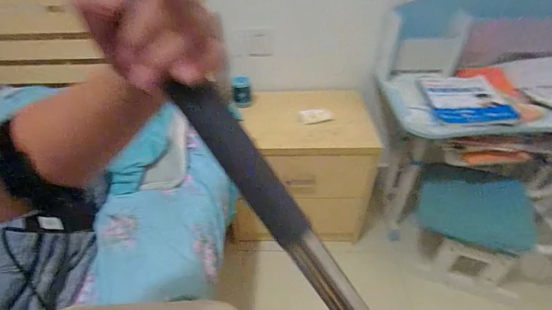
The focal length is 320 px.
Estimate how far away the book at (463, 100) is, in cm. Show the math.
Edge pixels: (419, 80), (519, 118)
Actual size: about 32.6 cm
Size in pixels = sqrt((519 - 419)^2 + (118 - 80)^2) = 107 px
Distance = focal length * actual size / size in pixels = 320 * 32.6 / 107 = 97.5 cm
